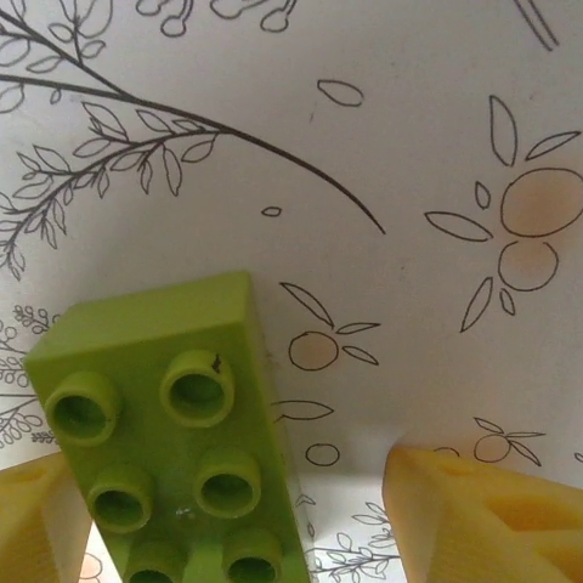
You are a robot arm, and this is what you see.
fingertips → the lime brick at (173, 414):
3.6 centimeters.
